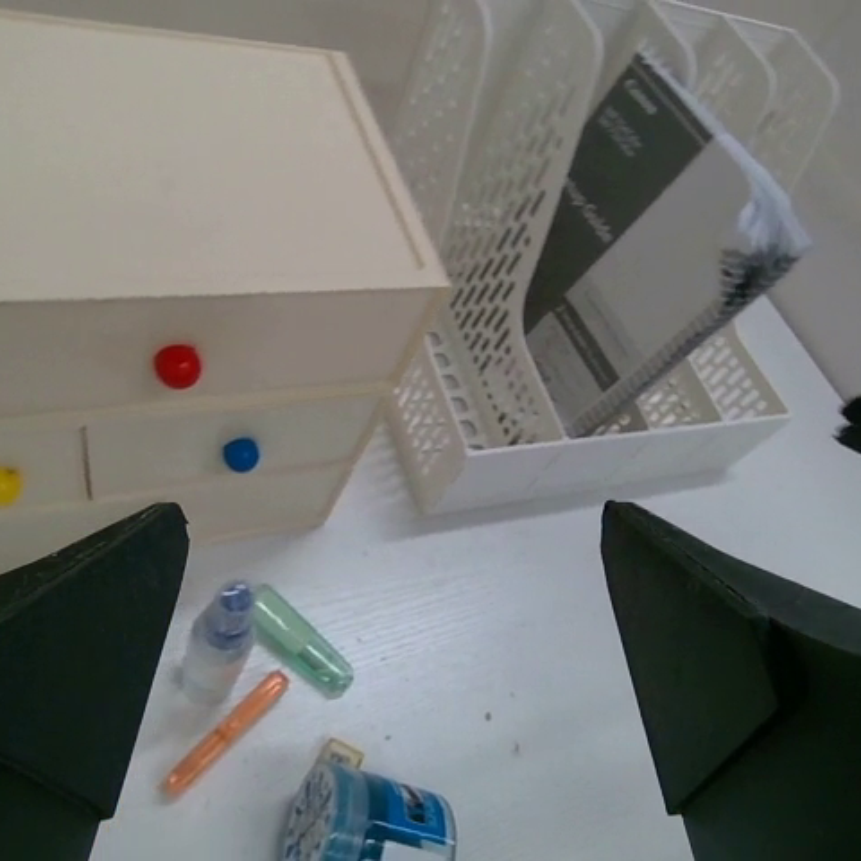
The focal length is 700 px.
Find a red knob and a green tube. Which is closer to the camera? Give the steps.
Red knob: pixel (178, 363), depth ≈ 28.2 cm
Green tube: pixel (286, 632), depth ≈ 43.4 cm
Comparison: 28.2 < 43.4
Closer to the camera: red knob
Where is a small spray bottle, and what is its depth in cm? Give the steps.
Pixel: (221, 641)
Endpoints: (192, 629), (248, 653)
Size in pixels = √((248 − 192)² + (653 − 629)²) = 61 px
Real size ≈ 3.0 cm
Distance from the camera = focal length × real size / size in pixels = 700 × 3.0 / 61 = 34.4 cm
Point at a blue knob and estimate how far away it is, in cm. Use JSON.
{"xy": [241, 452], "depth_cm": 36.2}
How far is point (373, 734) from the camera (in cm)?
43.0
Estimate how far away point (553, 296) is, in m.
0.559
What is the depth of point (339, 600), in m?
0.470
